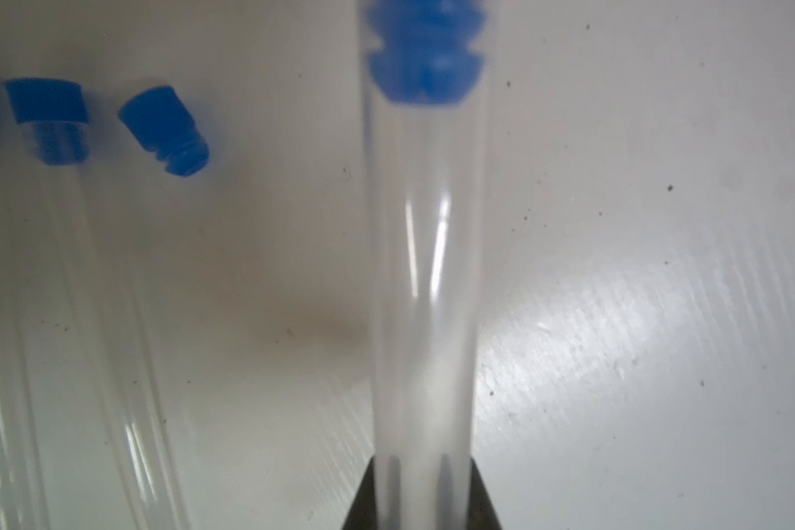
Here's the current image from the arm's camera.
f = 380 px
**Ignore everything else; how wide is the blue stopper at pixel (155, 116) (mm)? Answer in JSON.**
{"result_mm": 16}

**How far from the camera would you say the blue stopper at pixel (155, 116) is (mm)? Answer in JSON.**
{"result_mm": 105}

